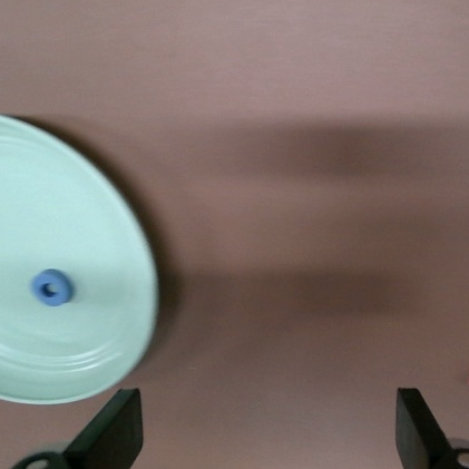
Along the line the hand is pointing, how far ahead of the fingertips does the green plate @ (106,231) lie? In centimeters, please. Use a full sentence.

Projected onto the approach axis, the distance from the fingertips to the green plate comes to 11.2 cm.

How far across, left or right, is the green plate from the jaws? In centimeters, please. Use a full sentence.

Seen from the wrist camera, the green plate is offset from the fingertips by 11.1 cm to the left.

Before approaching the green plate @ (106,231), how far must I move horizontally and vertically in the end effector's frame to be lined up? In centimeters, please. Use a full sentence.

In the gripper frame, pointing the fingers straight at the green plate @ (106,231) calls for a shift of 11.1 cm to the left and 5.5 cm up.

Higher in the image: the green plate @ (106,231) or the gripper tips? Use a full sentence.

In the image, the green plate @ (106,231) appears higher than the gripper tips.

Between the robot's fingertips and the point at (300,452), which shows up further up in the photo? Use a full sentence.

In the photo, the robot's fingertips appear further up.

